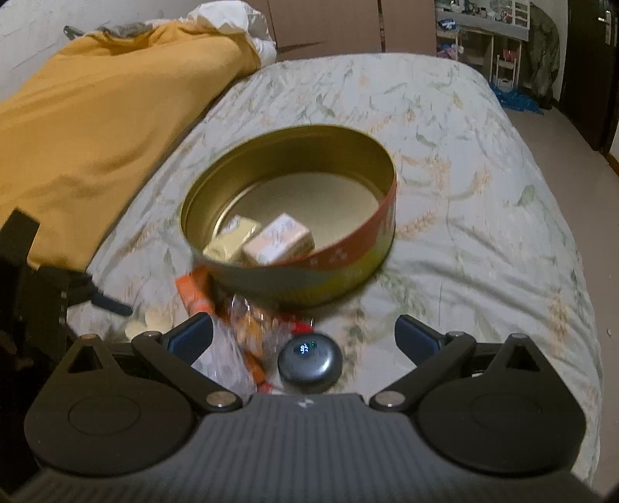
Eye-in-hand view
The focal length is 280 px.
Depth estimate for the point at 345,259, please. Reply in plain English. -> The depth is 26.5 cm.
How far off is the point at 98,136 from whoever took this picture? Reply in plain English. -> It's roughly 44.4 cm from the lens.
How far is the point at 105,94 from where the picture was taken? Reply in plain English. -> That's 45.9 cm.
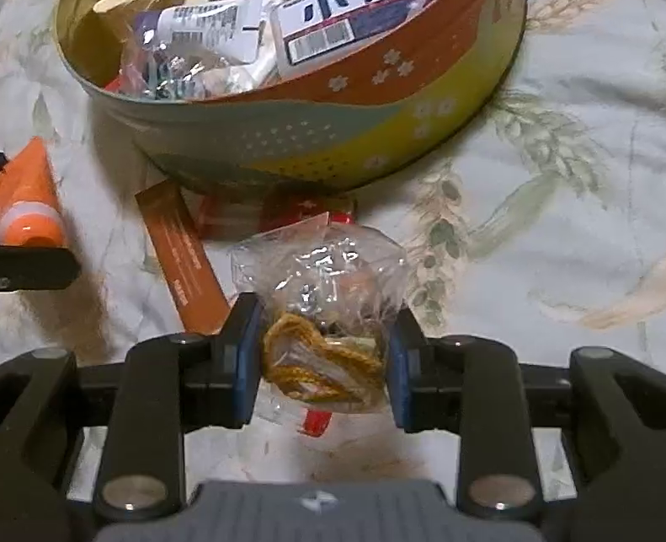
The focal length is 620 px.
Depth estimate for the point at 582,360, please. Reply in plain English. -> The depth is 8.9 cm.
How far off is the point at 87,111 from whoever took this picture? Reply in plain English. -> It's roughly 37.4 cm from the lens.
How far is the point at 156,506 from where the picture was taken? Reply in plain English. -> That's 6.1 cm.
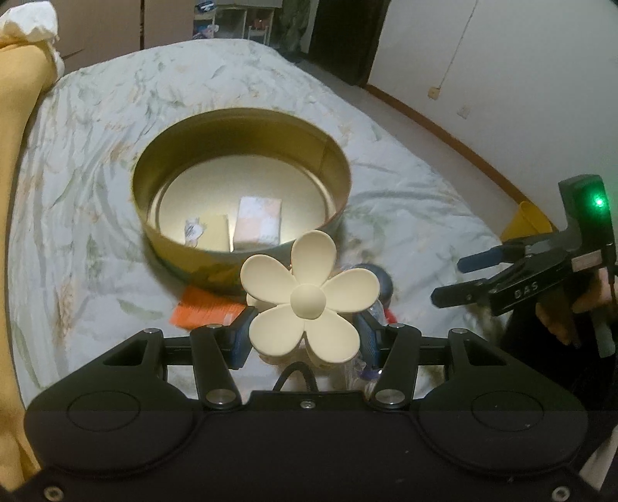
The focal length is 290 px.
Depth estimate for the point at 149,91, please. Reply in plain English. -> The depth is 55.1 cm.
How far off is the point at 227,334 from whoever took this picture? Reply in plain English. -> It's roughly 10.1 cm from the lens.
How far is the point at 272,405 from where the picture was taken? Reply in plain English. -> That's 5.9 cm.
